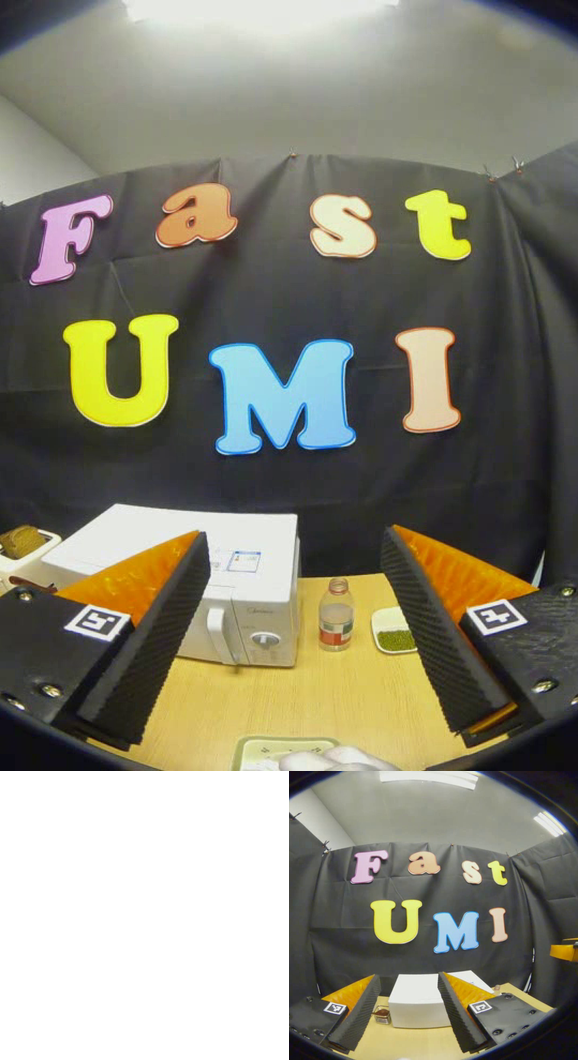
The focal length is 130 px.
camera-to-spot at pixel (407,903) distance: 87.8 cm
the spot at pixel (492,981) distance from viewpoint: 91.4 cm
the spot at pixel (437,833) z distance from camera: 193.3 cm
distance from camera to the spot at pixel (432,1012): 36.9 cm
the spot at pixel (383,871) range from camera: 90.6 cm
